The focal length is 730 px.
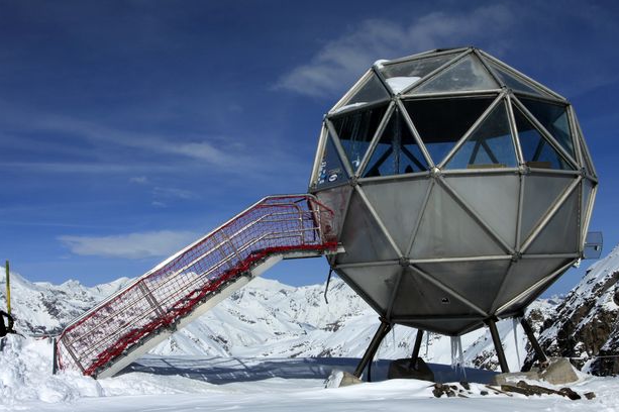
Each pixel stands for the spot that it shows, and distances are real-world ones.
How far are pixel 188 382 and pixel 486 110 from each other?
37.6 ft

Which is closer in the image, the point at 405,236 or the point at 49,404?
the point at 49,404

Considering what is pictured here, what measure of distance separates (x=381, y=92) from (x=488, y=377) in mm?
12386

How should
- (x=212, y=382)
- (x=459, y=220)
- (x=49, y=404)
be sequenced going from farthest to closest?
1. (x=212, y=382)
2. (x=459, y=220)
3. (x=49, y=404)

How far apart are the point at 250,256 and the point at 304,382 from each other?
5.16 meters

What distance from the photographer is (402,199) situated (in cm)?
1920

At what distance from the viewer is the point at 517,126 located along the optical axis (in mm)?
19880

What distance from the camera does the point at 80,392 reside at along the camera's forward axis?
17.5 meters

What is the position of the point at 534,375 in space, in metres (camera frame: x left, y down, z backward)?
(-6.27, 4.71, -20.03)

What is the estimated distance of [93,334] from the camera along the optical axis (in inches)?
789

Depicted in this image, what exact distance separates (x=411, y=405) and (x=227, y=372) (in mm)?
13583

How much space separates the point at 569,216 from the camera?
66.1 ft

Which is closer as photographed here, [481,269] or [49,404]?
[49,404]

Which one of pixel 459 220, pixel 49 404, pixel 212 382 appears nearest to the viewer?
pixel 49 404

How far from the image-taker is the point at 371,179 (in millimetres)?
19713

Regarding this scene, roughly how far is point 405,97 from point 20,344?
12.0 metres

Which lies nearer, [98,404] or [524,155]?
[98,404]

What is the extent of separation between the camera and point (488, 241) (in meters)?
18.8

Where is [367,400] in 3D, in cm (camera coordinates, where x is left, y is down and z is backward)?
(-121, 407, -1512)

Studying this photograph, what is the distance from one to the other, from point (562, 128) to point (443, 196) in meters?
5.01

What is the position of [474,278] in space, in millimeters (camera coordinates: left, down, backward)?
(-4425, 1939, -19412)

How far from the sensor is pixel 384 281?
66.9 ft

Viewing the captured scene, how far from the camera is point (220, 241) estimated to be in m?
21.3
